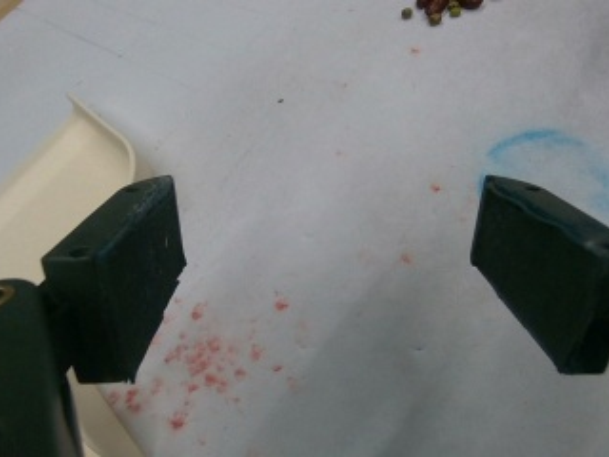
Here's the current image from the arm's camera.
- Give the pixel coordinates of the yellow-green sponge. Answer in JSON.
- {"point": null}
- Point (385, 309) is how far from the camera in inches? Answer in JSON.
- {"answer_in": 5.3}
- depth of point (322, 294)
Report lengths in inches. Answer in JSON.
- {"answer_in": 5.6}
